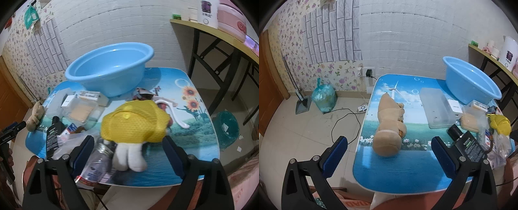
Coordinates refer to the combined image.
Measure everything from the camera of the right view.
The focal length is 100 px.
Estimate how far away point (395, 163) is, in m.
0.15
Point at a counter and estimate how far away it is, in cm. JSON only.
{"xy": [404, 174], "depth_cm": 13.4}
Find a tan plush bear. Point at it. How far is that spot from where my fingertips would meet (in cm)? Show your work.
Where the fingertips would meet: pixel (388, 133), depth ~ 13.1 cm
Tan plush bear: pixel (389, 127), depth ~ 14.8 cm
Ahead = object depth - fingertip depth = 14.8 - 13.1 = 1.7 cm
Right of the fingertips ~ 0.1 cm
Down from the fingertips ~ -0.5 cm
Straight-line distance = sqrt(ahead**2 + right**2 + down**2) = sqrt(1.7**2 + 0.1**2 + (-0.5)**2) = 1.8 cm
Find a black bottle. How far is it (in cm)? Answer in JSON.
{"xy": [467, 145], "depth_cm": 13.8}
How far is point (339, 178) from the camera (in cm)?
53.6
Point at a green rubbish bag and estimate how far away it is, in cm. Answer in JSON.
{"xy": [324, 99], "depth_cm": 81.1}
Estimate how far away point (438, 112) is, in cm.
18.8
